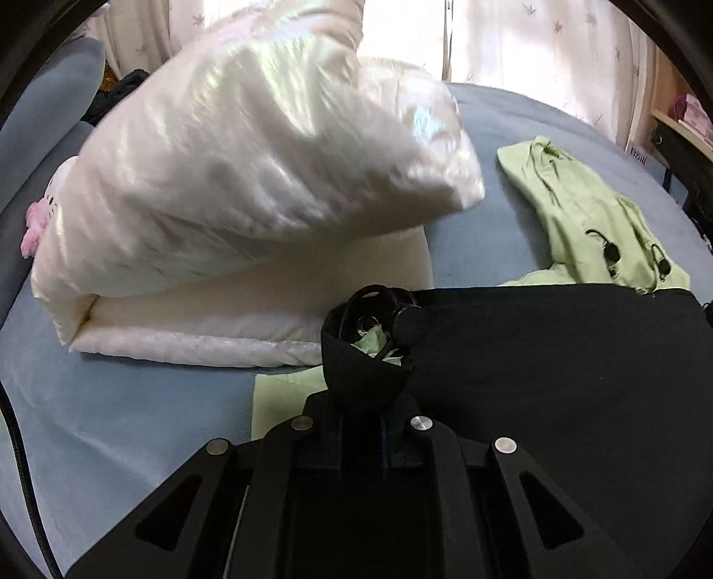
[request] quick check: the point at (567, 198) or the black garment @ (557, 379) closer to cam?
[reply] the black garment @ (557, 379)
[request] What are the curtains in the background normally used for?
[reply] Covering a window for privacy or shade
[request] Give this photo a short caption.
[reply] Gripper handling clothes by a curtained window
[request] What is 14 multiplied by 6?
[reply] 14 multiplied by 6 is 84.
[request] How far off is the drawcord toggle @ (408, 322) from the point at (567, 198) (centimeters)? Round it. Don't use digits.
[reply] twenty-three centimetres
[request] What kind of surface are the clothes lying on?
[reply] A soft blue-grey fabric surface
